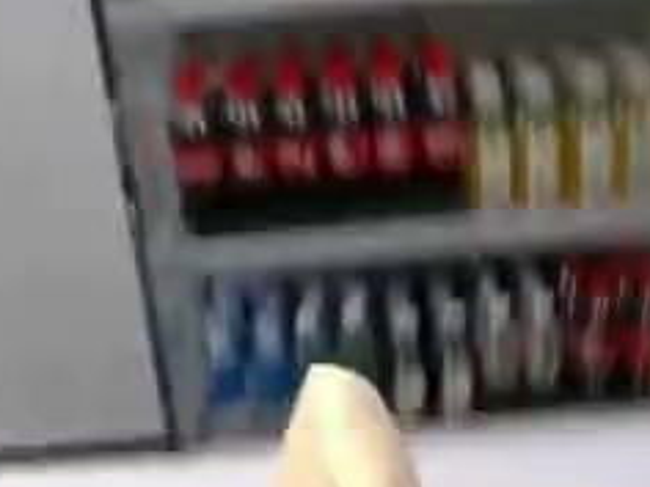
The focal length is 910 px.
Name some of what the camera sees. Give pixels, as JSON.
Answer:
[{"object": "pale cream cloth", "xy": [345, 469]}]

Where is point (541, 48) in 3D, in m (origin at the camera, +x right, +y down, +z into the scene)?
(0.375, -0.336, 1.625)

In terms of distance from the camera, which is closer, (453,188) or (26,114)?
(453,188)

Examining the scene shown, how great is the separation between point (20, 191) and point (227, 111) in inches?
32.67

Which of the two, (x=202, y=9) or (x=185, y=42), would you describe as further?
(x=185, y=42)

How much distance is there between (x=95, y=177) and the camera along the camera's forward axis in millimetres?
1980

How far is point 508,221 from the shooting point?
52.93 inches

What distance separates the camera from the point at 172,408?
135.2cm

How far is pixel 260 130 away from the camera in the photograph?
53.04 inches

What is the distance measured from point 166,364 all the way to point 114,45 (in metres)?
0.455

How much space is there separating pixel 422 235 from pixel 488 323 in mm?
188

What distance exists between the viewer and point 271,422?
143.8cm

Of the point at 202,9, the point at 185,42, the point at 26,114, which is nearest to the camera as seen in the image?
the point at 202,9

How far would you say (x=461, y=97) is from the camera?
135.8 centimetres

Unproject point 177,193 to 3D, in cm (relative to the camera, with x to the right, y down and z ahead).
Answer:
(-22.6, -7.3, 140.2)

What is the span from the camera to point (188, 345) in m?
1.431

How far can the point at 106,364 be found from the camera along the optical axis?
2.100m

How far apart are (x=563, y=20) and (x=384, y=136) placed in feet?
1.585
